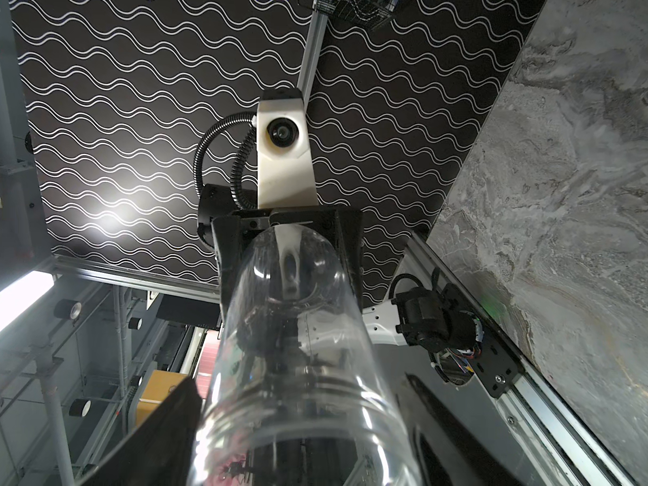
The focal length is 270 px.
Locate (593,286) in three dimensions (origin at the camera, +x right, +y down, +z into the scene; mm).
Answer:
(332, 51, 370)

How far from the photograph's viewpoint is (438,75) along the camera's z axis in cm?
60.6

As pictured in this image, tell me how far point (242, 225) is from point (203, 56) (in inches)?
19.45

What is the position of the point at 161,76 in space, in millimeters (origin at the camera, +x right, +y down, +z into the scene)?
(-328, -312, 514)

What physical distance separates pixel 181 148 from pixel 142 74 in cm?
14.4

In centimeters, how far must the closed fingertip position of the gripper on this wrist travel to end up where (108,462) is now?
5.6

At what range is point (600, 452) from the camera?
33.5 centimetres

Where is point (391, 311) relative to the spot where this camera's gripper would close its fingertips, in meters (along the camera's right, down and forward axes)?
(0.123, 0.063, 0.397)

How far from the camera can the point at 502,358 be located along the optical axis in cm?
45.2

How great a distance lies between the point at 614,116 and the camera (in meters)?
0.382

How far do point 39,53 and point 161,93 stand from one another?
8.69 inches

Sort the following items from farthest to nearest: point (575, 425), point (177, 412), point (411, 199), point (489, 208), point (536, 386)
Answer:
point (411, 199) > point (489, 208) > point (536, 386) > point (575, 425) > point (177, 412)

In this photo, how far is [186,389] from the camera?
0.272 ft

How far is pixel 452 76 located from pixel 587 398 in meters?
0.573

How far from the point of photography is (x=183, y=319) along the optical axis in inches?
32.14

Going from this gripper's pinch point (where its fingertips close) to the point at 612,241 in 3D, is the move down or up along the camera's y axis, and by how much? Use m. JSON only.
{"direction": "up", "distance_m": 0.051}

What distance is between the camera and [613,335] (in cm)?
34.4

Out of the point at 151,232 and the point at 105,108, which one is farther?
the point at 151,232

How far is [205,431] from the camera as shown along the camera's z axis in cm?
7.6

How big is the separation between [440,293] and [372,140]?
359 mm

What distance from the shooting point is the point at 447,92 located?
62.5 centimetres

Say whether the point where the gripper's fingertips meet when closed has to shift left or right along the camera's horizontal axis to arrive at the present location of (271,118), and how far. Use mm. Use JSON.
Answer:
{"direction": "left", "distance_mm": 30}

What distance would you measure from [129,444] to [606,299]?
481mm

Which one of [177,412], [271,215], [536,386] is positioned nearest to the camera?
[177,412]

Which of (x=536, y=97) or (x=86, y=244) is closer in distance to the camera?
(x=536, y=97)

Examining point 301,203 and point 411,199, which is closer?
point 301,203

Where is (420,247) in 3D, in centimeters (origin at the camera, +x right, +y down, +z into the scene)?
(24.5, 0.9, 73.1)
